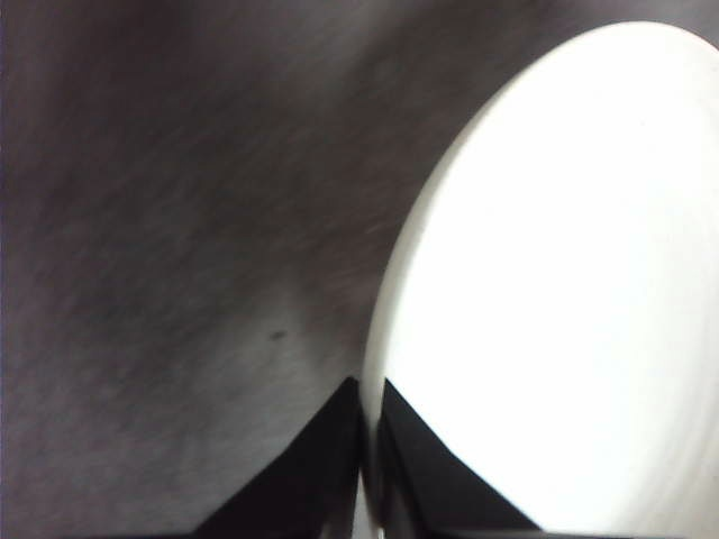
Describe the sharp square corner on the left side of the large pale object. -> No corner there; its edge is curved.
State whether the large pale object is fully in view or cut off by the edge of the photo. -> Cut off by the edge.
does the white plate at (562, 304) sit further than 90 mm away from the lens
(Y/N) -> Y
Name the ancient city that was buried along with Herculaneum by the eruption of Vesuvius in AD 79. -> The city was Pompeii.
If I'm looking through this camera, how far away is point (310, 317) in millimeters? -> 172 mm
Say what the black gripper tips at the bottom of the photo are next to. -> The black gripper tips are next to the rim of the white plate-like object.
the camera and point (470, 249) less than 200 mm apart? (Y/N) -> Y
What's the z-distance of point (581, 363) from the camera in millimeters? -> 186 mm
